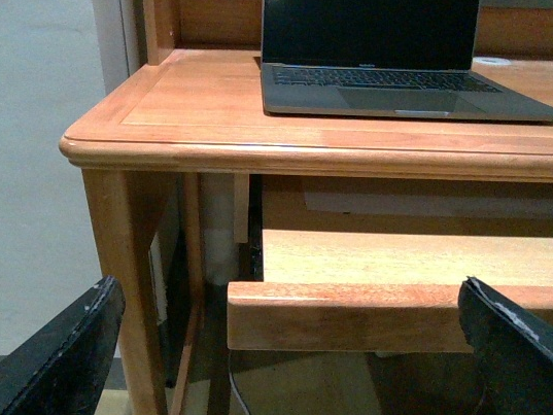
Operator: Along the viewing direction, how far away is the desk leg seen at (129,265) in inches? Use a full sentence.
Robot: Along the camera's viewing axis, the desk leg seen at (129,265) is 16 in out.
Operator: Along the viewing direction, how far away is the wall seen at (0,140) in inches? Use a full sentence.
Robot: Along the camera's viewing axis, the wall seen at (0,140) is 24 in out.
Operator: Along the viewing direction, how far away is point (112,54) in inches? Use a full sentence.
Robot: Along the camera's viewing axis, point (112,54) is 24 in out.
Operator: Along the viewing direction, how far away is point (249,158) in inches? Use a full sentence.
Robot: Along the camera's viewing axis, point (249,158) is 13 in out.
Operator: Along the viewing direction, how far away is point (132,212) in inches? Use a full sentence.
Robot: Along the camera's viewing axis, point (132,212) is 15 in out.
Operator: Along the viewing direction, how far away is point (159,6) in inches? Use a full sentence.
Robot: Along the camera's viewing axis, point (159,6) is 23 in out.
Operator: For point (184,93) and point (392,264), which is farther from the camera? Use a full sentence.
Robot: Comparing point (184,93) with point (392,264), the object at greater depth is point (184,93).
